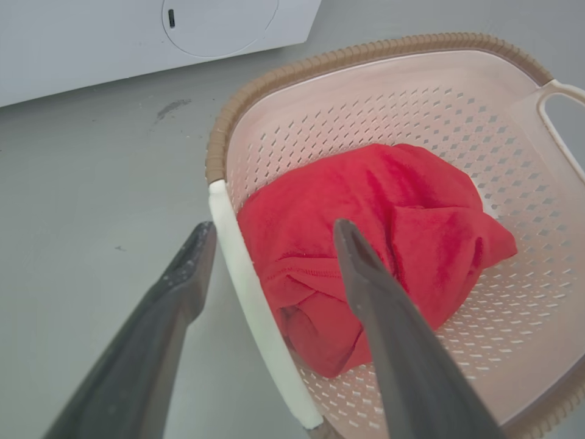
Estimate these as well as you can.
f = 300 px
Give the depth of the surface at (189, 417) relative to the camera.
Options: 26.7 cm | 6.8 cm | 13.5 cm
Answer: 26.7 cm
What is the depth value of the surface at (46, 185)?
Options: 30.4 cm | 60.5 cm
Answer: 30.4 cm
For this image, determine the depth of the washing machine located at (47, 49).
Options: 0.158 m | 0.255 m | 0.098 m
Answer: 0.255 m
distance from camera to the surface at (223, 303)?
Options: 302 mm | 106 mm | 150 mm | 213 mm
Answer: 302 mm
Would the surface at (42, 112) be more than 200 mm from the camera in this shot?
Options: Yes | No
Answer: Yes
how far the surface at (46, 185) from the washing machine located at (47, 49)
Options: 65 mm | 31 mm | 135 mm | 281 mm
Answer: 135 mm
